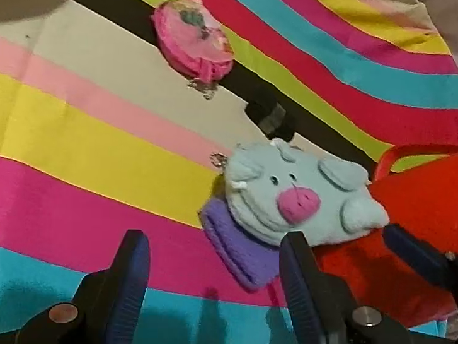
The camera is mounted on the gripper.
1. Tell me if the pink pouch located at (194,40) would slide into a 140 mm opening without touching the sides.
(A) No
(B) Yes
B
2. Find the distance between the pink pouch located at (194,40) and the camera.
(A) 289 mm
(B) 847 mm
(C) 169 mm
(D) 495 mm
A
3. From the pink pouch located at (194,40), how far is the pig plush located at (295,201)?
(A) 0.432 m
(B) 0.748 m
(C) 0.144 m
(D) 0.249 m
C
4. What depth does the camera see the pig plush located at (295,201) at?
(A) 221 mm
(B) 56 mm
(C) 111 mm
A
